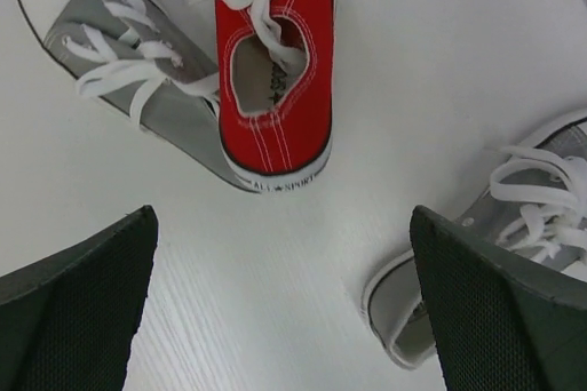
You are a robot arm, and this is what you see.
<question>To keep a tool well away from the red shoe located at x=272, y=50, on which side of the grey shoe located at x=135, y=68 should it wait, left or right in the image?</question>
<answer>left</answer>
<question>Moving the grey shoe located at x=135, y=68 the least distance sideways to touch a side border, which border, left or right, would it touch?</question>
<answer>left</answer>
